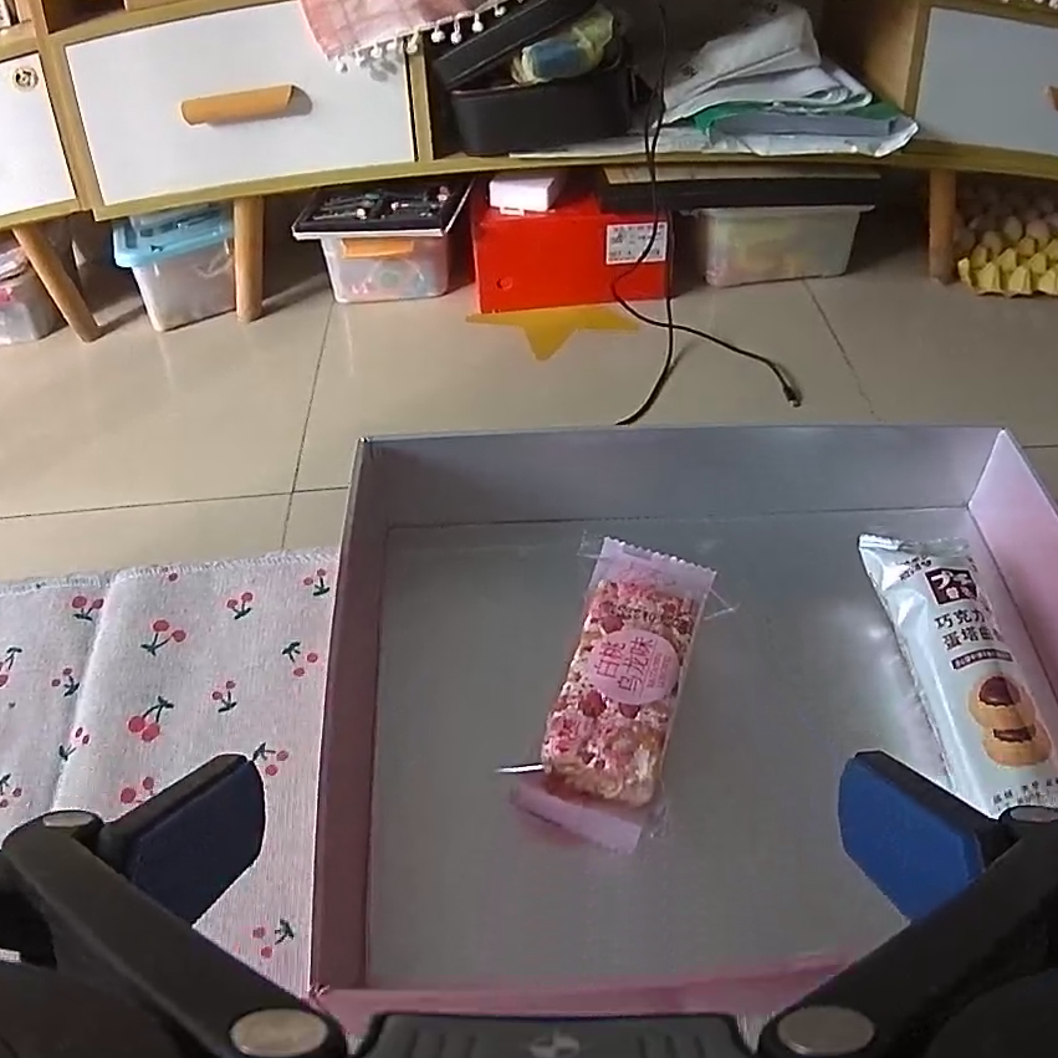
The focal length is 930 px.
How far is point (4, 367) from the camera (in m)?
1.024
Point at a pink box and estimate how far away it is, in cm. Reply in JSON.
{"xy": [450, 905], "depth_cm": 24.7}
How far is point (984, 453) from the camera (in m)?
0.337
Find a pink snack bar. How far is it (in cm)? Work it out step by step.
Location: (609, 720)
Edge pixels: (566, 675), (674, 713)
Span in the image = sqrt((674 - 566)^2 + (713 - 675)^2) = 114 px
Real span ≈ 3.3 cm
Distance from the camera = focal length * real span / span in the image = 930 * 3.3 / 114 = 26.9 cm
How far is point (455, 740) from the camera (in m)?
0.286
